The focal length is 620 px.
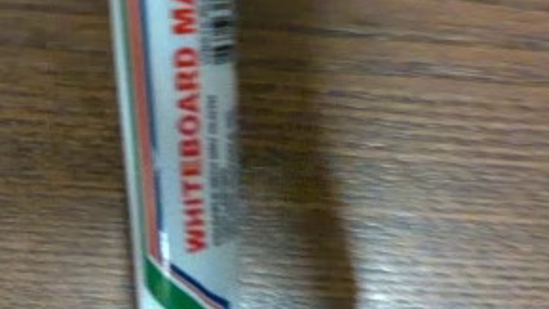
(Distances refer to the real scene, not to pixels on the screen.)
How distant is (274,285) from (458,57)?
0.045 m

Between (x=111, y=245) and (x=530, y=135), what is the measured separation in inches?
2.71

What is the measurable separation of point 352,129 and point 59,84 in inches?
1.77

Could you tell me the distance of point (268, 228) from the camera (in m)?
0.100

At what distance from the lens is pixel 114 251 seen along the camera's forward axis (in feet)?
0.312

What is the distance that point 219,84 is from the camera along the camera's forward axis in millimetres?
77

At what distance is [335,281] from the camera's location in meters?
0.105

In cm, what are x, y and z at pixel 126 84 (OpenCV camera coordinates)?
(-1.9, -0.9, 7.7)

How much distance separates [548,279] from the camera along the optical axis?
0.115 metres

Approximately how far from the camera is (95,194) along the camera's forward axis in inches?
3.61

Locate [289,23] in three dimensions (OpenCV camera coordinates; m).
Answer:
(0.002, -0.019, 0.092)

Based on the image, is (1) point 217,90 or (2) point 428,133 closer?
(1) point 217,90

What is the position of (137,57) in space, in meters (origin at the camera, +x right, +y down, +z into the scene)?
(-0.017, -0.012, 0.075)

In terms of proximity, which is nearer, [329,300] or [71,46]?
[71,46]

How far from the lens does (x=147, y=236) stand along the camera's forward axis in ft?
0.268

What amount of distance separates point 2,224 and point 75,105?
0.022 m

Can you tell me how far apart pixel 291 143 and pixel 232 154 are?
0.053 feet

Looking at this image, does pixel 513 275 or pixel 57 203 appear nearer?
pixel 57 203

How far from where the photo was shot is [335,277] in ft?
0.345

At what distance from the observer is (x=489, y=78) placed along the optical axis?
0.102 meters
